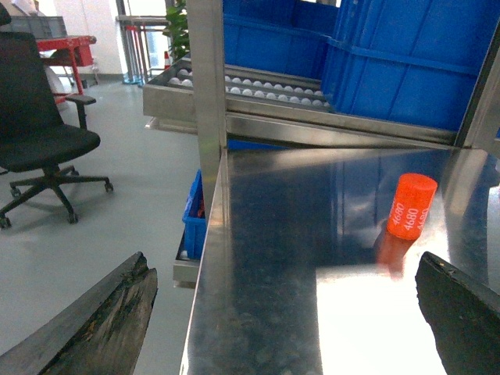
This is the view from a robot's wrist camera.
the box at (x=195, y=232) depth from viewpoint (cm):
96.7
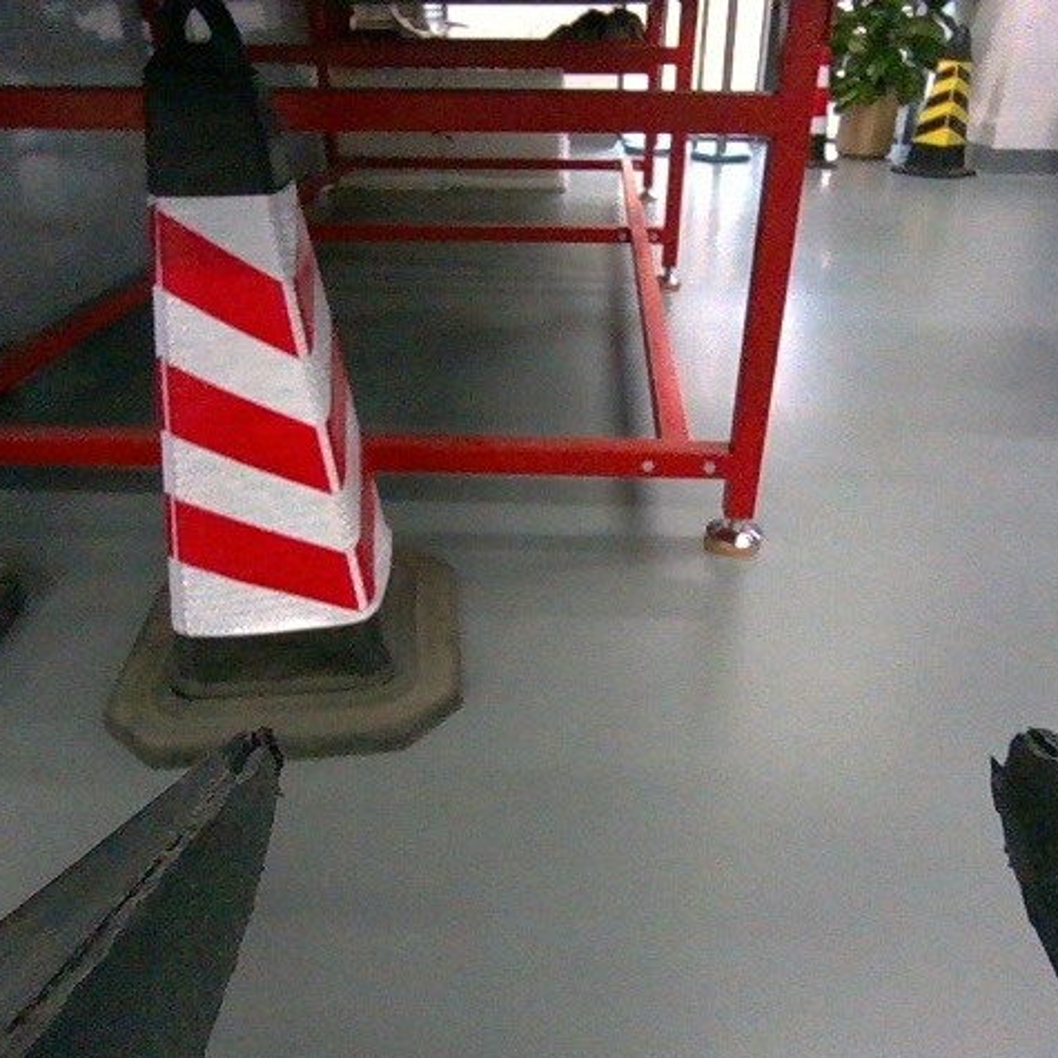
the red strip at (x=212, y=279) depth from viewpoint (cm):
76.0
